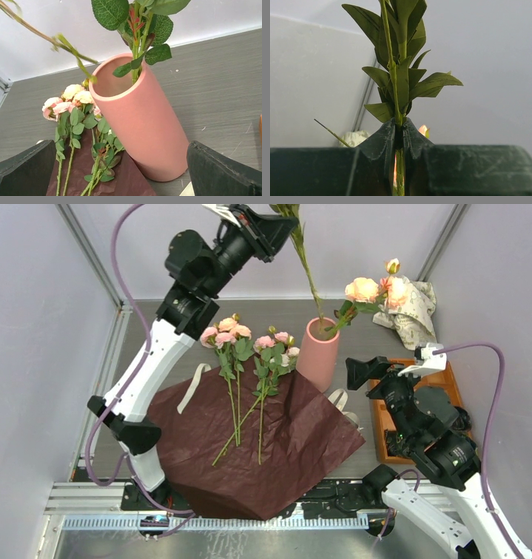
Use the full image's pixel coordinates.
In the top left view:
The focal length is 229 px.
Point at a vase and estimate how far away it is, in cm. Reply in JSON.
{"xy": [139, 120], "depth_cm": 32.2}
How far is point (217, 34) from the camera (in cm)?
67.1
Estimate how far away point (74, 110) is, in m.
0.623
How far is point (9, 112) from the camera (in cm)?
86.6
